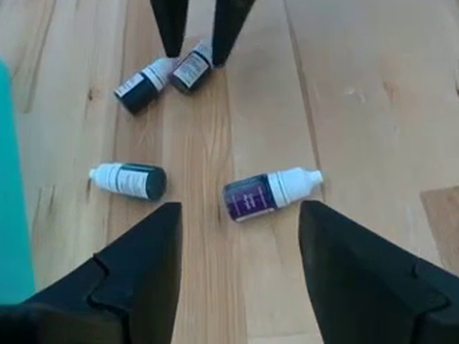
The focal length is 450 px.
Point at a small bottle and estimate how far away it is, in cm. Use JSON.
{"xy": [260, 194], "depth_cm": 21.8}
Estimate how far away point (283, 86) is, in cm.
26.8
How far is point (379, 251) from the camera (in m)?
0.078
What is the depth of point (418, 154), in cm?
21.8
